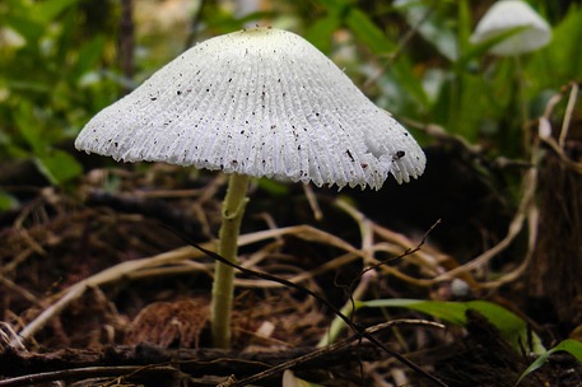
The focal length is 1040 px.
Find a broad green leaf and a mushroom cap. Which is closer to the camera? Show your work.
Broad green leaf: pixel (459, 316), depth ≈ 19.1 cm
Mushroom cap: pixel (257, 117), depth ≈ 16.8 cm
Depths: 16.8 < 19.1
Answer: mushroom cap
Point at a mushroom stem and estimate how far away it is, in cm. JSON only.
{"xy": [231, 255], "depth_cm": 19.3}
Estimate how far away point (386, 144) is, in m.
0.17
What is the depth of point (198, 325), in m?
0.21
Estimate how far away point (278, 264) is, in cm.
24.5
